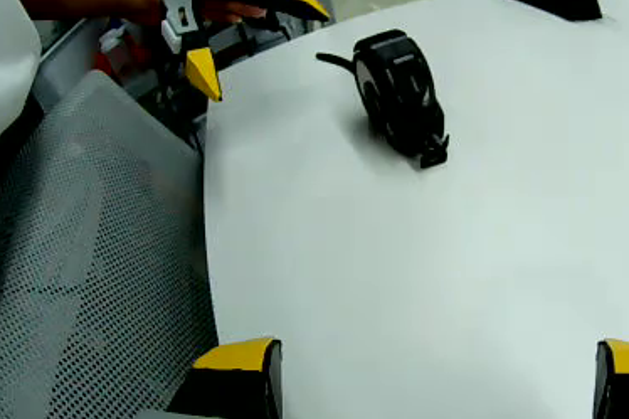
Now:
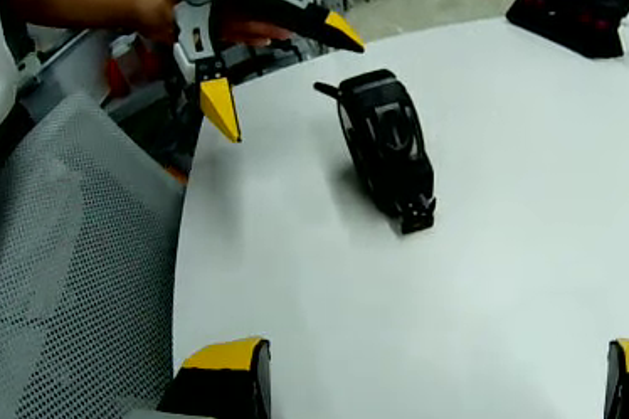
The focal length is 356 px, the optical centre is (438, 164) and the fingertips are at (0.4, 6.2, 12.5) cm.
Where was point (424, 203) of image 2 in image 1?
[437, 141]
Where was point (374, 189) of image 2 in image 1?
[392, 132]
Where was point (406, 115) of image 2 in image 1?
[420, 65]
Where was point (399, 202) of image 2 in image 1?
[416, 141]
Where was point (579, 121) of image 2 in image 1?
[565, 74]
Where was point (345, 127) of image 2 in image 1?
[361, 82]
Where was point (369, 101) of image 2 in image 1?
[387, 55]
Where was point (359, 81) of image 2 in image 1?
[374, 40]
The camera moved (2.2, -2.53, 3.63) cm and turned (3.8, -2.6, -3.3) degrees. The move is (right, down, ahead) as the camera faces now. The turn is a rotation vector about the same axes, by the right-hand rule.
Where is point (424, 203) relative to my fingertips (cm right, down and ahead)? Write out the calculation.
Same point in image 1: (437, 141)
Lens distortion: small
With the camera's turn undone = (437, 141) rotated by (-3.8, 2.6, 3.3) degrees = (454, 165)
Shift in y = 165 − 203 = -38 px
Pixels from centre = 165 − 164 = 1 px
Depth = (focal length × move down − pixels from centre × move ahead) / shift = (356 × (-2.53) − 1 × 3.63) / (-38) = (-900.68 − 3.63) / (-38) = -904.31 / (-38) = 23.8 cm
Right of the camera = (x − centre x) × depth / focal length = (424 − 438) × 23.8 / 356 = -0.9 cm
Down from the camera = (y − centre y) × depth / focal length = (203 − 164) × 23.8 / 356 = 2.6 cm
From the fingertips = (right, down, depth) − fingertips = (-0.9, 2.6, 23.8) − (0.4, 6.2, 12.5) = (-1.3, -3.6, 11.3) cm
Is that point where the fingertips would close? no
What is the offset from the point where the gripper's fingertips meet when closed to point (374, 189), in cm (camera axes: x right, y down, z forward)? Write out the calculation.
Same point in image 1: (392, 132)
Lens distortion: small
With the camera's turn undone = (392, 132) rotated by (-3.8, 2.6, 3.3) degrees = (410, 154)
Shift in x = 410 − 374 = 36 px
Pixels from centre = 410 − 438 = -28 px
Depth = (focal length × move right − pixels from centre × move ahead) / shift = (356 × 2.2 − (-28) × 3.63) / 36 = (783.2 − (-101.64)) / 36 = 884.84 / 36 = 24.6 cm
Right of the camera = (x − centre x) × depth / focal length = (374 − 438) × 24.6 / 356 = -4.4 cm
Down from the camera = (y − centre y) × depth / focal length = (189 − 164) × 24.6 / 356 = 1.7 cm
From the fingertips = (right, down, depth) − fingertips = (-4.4, 1.7, 24.6) − (0.4, 6.2, 12.5) = (-4.8, -4.5, 12.1) cm
Is that point where the fingertips would close? no
